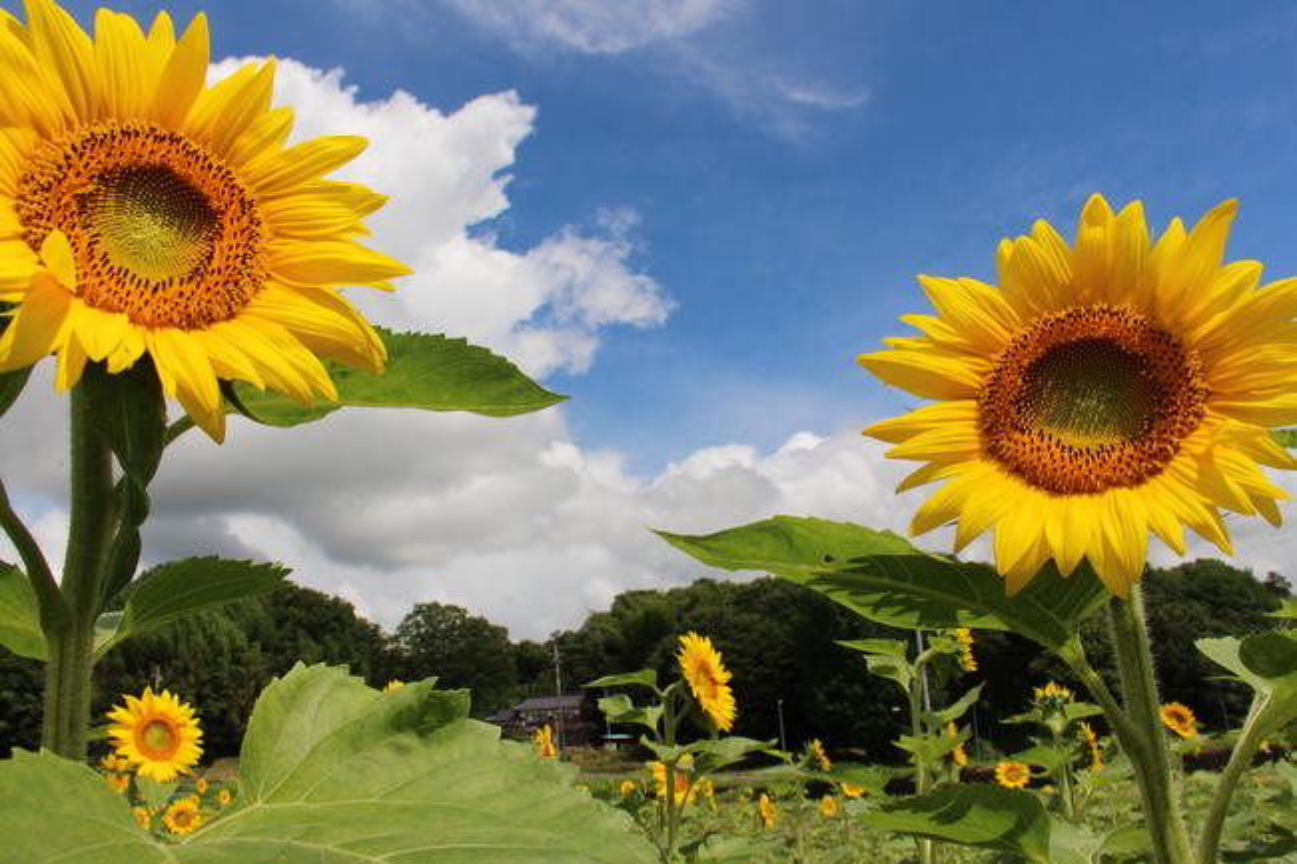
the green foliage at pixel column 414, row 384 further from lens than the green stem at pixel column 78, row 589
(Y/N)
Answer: Y
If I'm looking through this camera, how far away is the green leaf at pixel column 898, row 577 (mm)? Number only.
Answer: 609
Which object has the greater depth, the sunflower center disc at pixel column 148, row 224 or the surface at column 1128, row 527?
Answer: surface at column 1128, row 527
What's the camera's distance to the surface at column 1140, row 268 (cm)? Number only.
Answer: 68
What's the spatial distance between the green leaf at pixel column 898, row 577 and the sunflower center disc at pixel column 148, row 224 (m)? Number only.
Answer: 0.35
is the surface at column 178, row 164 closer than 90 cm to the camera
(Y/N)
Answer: Y
